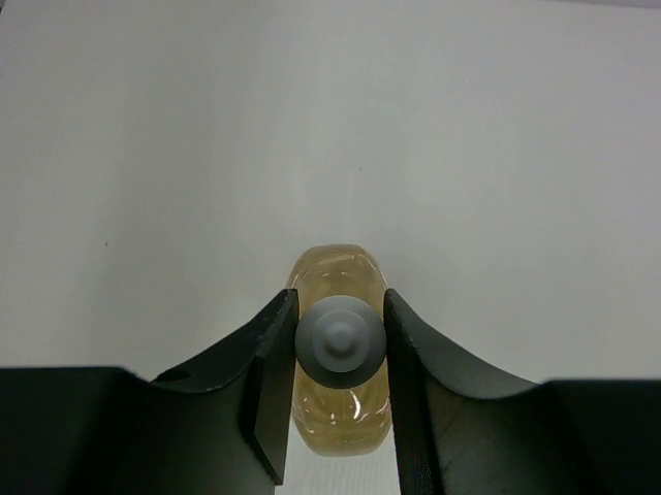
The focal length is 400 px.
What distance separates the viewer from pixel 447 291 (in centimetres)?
31.2

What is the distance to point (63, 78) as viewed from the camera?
1.193ft

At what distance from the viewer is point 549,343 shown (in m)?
0.302

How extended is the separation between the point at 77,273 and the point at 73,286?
10 millimetres

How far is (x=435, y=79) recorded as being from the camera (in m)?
0.363

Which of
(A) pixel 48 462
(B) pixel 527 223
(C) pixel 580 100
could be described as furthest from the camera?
(C) pixel 580 100

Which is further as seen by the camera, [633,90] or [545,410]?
[633,90]

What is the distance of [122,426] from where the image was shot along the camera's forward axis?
0.126 feet

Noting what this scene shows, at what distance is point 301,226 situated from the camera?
32.6cm

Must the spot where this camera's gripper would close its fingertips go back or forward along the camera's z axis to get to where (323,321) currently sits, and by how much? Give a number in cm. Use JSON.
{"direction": "back", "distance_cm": 2.1}

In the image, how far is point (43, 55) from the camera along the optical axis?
0.371m

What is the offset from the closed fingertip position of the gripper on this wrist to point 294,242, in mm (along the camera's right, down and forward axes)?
(-34, -23, 173)

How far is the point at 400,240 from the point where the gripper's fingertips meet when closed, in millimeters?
183

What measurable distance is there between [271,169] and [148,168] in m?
0.104

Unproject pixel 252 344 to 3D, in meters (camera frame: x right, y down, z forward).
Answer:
(-0.019, 0.022, 0.093)

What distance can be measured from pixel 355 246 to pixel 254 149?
0.122m

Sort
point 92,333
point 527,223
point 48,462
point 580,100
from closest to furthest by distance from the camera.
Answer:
point 48,462 < point 92,333 < point 527,223 < point 580,100

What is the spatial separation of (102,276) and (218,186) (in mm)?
115

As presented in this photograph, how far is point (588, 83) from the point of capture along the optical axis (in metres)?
0.363

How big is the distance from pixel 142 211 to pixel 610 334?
1.251 feet

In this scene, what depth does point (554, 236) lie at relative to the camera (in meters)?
0.324

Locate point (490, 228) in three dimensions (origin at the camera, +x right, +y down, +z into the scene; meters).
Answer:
(0.125, -0.016, 0.326)

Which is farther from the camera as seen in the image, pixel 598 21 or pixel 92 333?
pixel 598 21

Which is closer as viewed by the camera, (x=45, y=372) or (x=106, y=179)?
(x=45, y=372)

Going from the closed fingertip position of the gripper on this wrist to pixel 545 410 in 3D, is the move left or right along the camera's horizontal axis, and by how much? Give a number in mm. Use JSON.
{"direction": "right", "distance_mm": 18}

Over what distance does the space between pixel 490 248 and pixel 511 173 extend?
0.070 meters

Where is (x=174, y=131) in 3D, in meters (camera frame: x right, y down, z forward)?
(-0.141, -0.102, 0.349)
